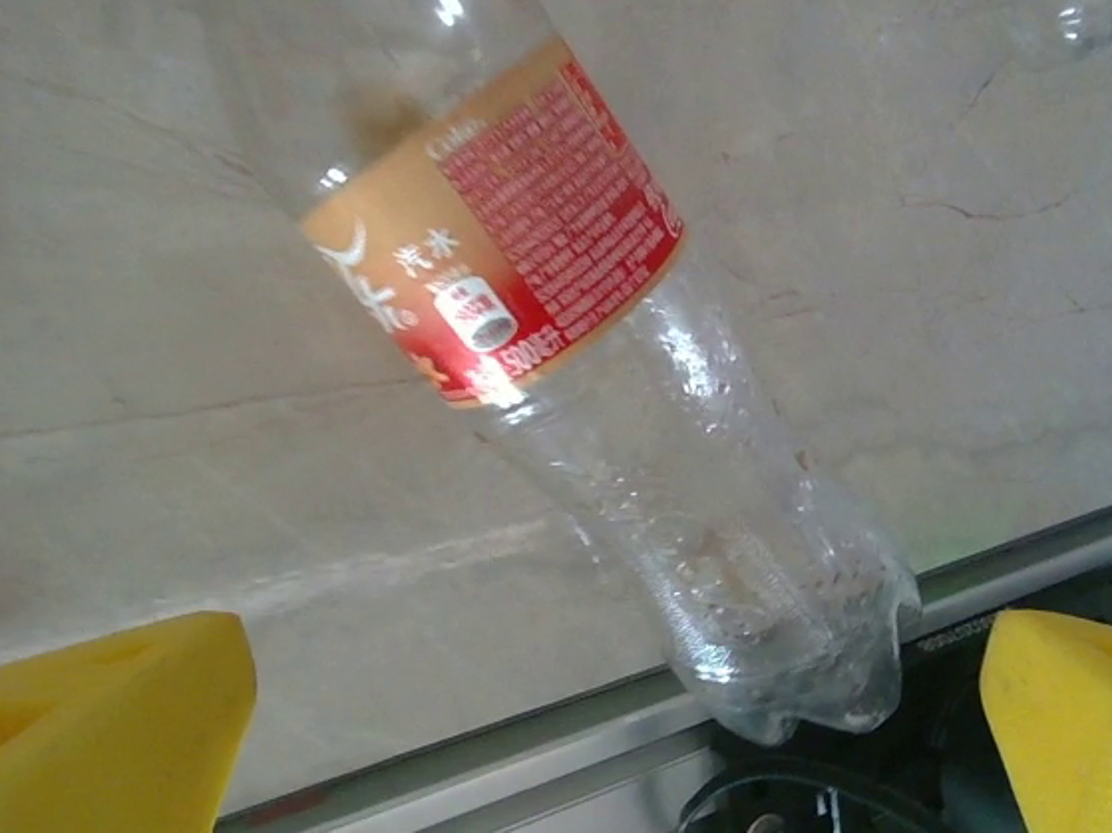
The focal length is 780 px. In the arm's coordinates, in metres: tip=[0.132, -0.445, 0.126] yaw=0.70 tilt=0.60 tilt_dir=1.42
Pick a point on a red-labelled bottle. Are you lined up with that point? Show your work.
Red-labelled bottle: pixel (514, 247)
Where the gripper would land if it went straight down: (415, 479)
Gap right in the image ≈ 0.005 m
Gap up in the image ≈ 0.051 m
Image right, in the arm's axes = (cos(yaw), sin(yaw)) = (cos(0.70), sin(0.70)) = (0.765, 0.644)
Image up, in the arm's axes = (-sin(yaw), cos(yaw)) = (-0.644, 0.765)
Move = gap right × image right + gap up × image up = 0.005 × (0.765, 0.644) + 0.051 × (-0.644, 0.765) = (-0.029, 0.042) m
Goal = tip + move = (0.132, -0.445) + (-0.029, 0.042) = (0.103, -0.403) m
Distance to move = √((-0.029)² + 0.042²) = 0.051 m
Lined up (within 0.02 m)? 0.051 ≥ 0.02, so no
